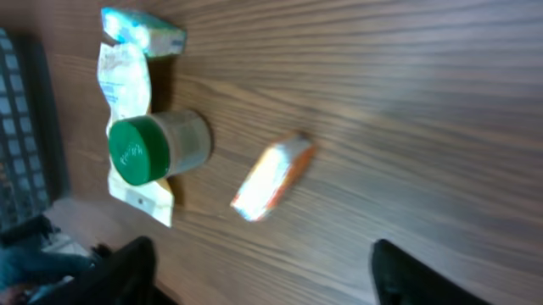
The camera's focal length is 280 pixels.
- Treated as a south-up map, would the round green-lidded plastic jar lie to the north of the tan crinkled pouch?
- Yes.
- Suppose the tan crinkled pouch moved straight down the image without any sideways drift. Would it end up in the left half of the frame?
- Yes.
